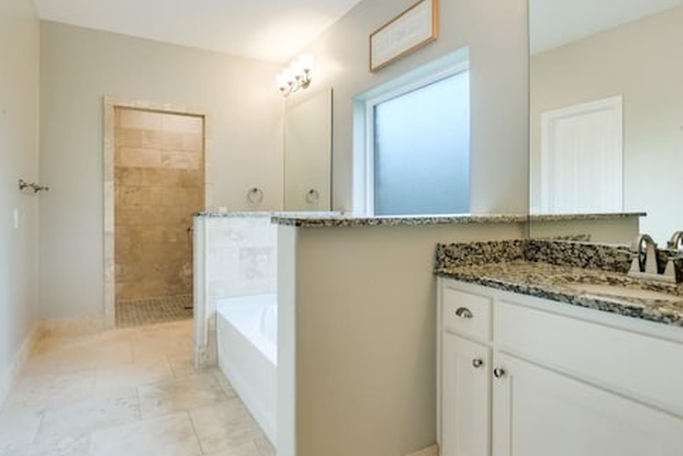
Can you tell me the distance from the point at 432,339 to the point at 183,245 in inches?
158

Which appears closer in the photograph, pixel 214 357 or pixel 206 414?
pixel 206 414

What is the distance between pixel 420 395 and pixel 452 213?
1.14 m

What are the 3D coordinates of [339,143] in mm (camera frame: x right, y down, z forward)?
(-23, -732, 3089)

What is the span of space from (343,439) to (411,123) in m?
2.00

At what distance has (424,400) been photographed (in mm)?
1473

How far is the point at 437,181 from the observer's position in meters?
2.38

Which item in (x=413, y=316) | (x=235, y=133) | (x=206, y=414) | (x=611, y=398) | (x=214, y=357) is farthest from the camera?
(x=235, y=133)

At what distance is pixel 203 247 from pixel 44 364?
1.37 meters

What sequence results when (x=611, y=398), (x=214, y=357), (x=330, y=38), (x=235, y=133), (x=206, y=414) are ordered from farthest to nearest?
1. (x=235, y=133)
2. (x=330, y=38)
3. (x=214, y=357)
4. (x=206, y=414)
5. (x=611, y=398)

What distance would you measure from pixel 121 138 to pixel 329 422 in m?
4.36

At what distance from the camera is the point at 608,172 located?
56.8 inches

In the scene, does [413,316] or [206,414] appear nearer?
[413,316]

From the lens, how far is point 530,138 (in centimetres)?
170

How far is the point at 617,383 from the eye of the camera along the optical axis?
0.98m

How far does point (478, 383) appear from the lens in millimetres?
1327

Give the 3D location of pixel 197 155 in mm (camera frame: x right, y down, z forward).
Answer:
(-1909, -979, 4740)

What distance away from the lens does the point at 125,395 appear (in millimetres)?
2134

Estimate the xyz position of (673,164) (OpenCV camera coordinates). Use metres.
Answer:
(1.13, -0.22, 1.26)

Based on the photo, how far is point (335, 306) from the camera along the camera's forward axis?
1.26 metres

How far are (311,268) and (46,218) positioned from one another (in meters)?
3.02

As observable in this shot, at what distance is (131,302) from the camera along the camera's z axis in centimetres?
438
